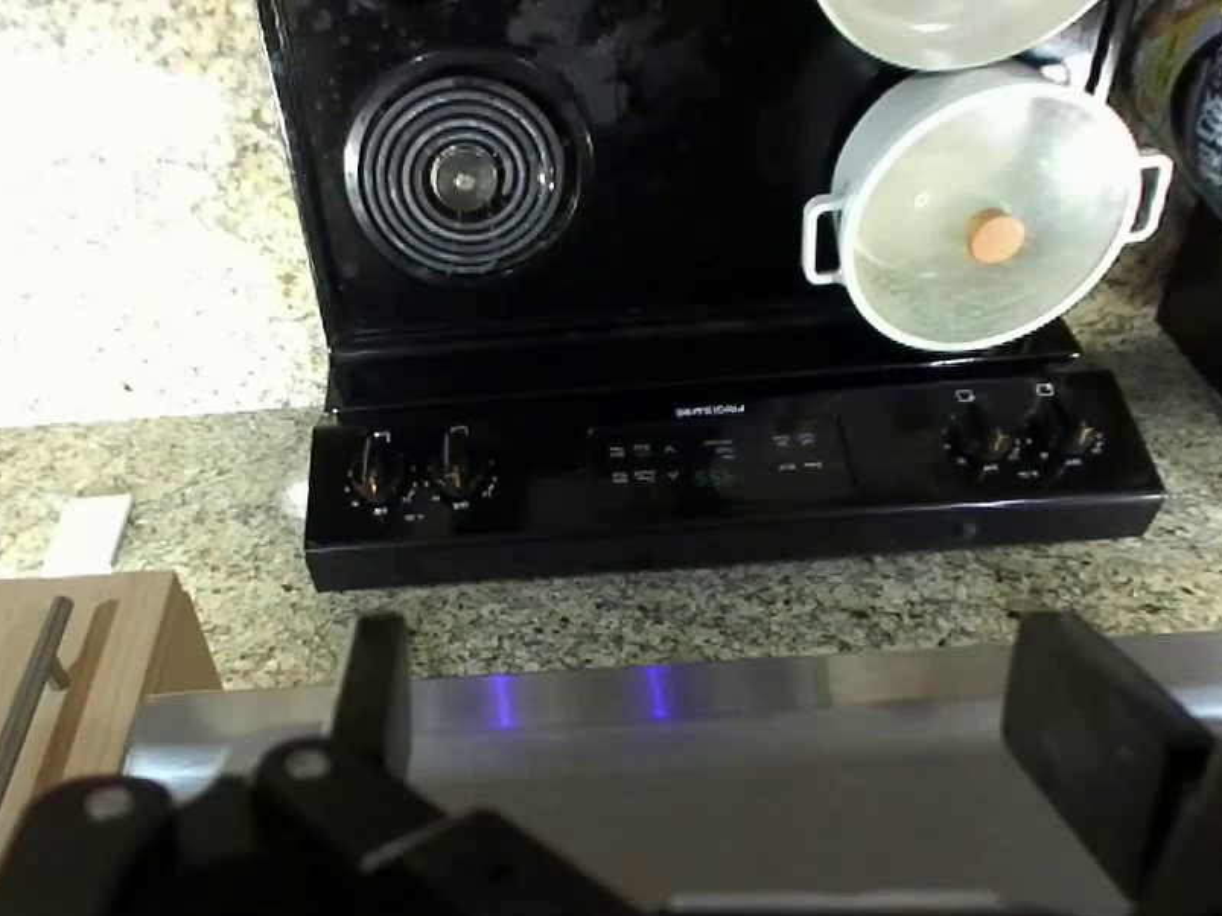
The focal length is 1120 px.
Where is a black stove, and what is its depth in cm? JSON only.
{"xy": [652, 198], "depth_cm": 105.4}
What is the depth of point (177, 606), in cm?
65.8
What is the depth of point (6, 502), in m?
1.163
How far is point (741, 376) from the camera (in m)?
1.079
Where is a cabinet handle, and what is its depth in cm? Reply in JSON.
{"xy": [0, 776], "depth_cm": 53.2}
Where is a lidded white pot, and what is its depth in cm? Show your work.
Location: (927, 259)
Opposite edges: (859, 121), (1091, 290)
Size in the image = √((1091 − 859)² + (290 − 121)²) = 287 px
Physical size ≈ 25.0 cm
Distance from the camera = focal length × physical size ÷ size in the image = 1120 × 25.0 ÷ 287 = 97.6 cm
